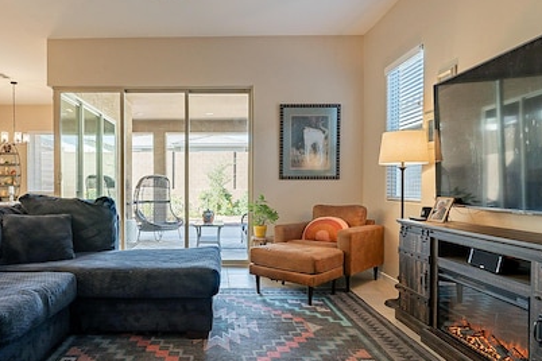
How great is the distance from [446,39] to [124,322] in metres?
3.22

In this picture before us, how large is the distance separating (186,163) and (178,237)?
39.0 inches

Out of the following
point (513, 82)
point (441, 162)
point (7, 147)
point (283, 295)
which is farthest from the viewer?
point (7, 147)

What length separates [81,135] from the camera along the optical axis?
15.7 feet

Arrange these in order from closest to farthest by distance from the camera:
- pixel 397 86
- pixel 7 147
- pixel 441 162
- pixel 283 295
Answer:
pixel 441 162, pixel 283 295, pixel 397 86, pixel 7 147

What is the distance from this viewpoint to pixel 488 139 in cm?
247

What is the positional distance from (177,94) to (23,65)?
2.57m

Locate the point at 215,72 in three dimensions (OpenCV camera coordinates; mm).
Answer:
(-716, -1333, 4685)

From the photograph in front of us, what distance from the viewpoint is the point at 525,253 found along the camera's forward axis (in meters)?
1.88

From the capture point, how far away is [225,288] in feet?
12.1

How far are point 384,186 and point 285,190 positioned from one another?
1.14 metres

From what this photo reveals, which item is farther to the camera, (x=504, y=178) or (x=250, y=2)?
(x=250, y=2)

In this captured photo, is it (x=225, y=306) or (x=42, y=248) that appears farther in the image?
(x=225, y=306)

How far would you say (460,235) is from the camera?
2315 millimetres

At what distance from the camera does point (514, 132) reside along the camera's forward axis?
228cm

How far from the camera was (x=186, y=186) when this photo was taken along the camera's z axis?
485cm

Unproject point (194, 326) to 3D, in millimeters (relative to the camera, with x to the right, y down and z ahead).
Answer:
(-510, 964, 2428)

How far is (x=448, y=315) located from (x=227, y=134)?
3.29 meters

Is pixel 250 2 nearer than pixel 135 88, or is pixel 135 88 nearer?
pixel 250 2

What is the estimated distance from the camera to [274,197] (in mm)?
4779

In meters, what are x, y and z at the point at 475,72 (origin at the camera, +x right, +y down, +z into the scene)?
(1.24, -0.67, 2.62)

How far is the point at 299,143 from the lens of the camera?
15.8 feet

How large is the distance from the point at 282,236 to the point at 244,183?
110 centimetres
